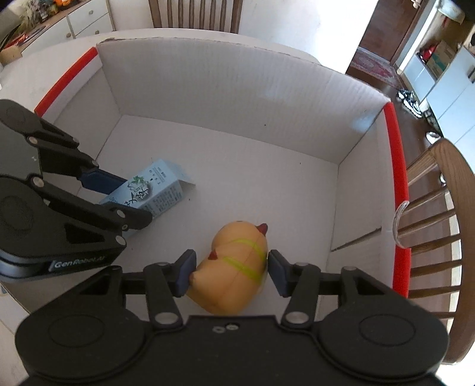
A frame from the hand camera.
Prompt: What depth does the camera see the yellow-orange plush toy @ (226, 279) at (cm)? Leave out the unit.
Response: 12.4

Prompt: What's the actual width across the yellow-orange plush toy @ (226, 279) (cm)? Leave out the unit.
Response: 3.8

